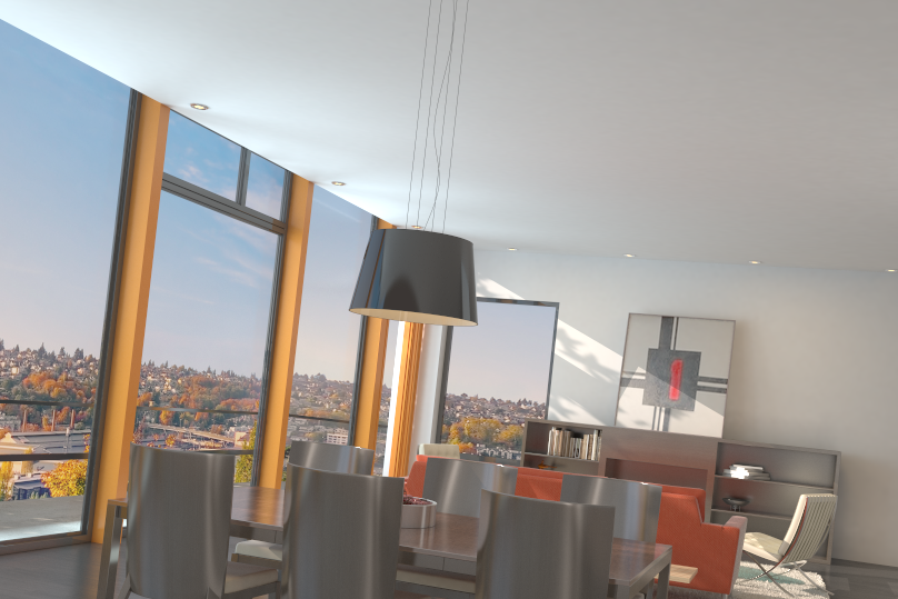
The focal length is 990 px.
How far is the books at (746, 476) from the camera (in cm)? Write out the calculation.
Endpoints: (723, 474), (770, 477)
Physical size: about 51.1 cm
Apparent size = sqrt((770 - 723)^2 + (477 - 474)^2) = 47 px
Depth = focal length * physical size / apparent size = 990 * 51.1 / 47 = 1076.4 cm
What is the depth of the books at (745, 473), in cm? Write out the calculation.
Endpoints: (722, 473), (770, 476)
Physical size: about 52.1 cm
Apparent size = sqrt((770 - 722)^2 + (476 - 473)^2) = 48 px
Depth = focal length * physical size / apparent size = 990 * 52.1 / 48 = 1074.6 cm
